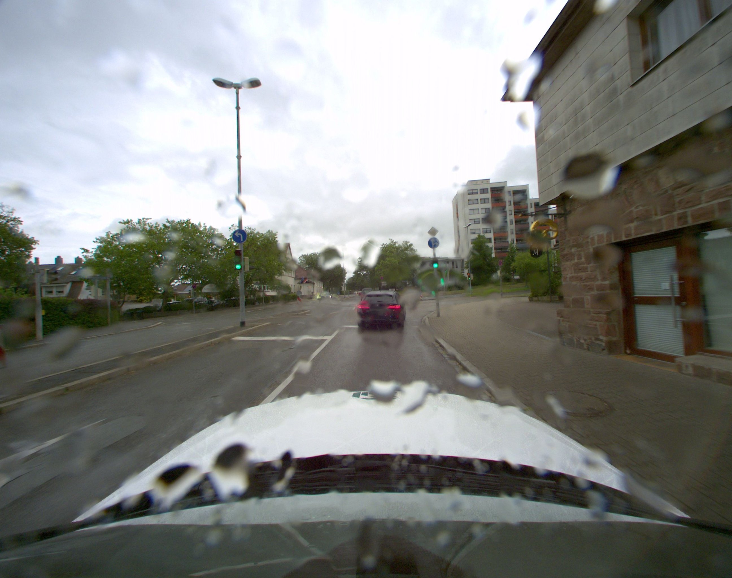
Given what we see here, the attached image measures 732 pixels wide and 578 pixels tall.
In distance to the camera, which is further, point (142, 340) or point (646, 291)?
point (142, 340)

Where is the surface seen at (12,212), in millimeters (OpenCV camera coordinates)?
(-46559, -9553, 35532)

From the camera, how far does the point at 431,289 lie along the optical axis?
206 feet

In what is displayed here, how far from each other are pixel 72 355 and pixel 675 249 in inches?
368

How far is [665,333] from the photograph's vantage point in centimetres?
441

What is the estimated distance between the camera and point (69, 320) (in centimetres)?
426

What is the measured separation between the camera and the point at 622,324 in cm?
504

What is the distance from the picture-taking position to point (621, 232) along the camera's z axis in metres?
4.78

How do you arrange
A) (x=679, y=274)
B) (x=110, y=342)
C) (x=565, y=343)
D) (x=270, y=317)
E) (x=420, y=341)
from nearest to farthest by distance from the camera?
(x=679, y=274)
(x=110, y=342)
(x=565, y=343)
(x=420, y=341)
(x=270, y=317)

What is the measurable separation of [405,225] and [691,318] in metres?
11.5

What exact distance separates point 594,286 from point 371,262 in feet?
233

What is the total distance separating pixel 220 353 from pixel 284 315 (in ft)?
33.9

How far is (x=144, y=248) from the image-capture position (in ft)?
105

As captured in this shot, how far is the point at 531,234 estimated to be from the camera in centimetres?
593

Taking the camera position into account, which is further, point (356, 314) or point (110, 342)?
point (356, 314)

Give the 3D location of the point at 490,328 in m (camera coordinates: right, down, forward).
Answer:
(3.95, 1.34, 9.07)

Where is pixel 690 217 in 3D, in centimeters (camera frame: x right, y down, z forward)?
(439, -95, 376)

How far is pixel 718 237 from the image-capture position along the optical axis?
3.73 meters

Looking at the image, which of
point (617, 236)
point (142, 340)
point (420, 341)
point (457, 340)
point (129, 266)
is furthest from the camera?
point (129, 266)

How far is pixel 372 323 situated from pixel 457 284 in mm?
51660

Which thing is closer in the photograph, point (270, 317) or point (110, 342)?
point (110, 342)

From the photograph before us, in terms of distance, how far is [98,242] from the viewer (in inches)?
1290

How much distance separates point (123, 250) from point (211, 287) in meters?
9.77
